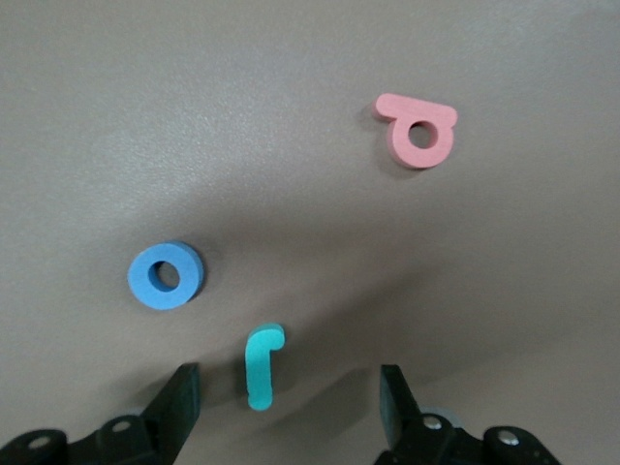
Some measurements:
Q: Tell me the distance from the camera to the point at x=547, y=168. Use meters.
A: 0.157 m
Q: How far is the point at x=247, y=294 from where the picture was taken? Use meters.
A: 0.146 m
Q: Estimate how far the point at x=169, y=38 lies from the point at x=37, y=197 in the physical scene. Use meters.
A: 0.074 m
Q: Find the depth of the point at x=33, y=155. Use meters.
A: 0.132 m
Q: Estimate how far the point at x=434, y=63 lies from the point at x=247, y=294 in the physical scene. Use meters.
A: 0.117 m
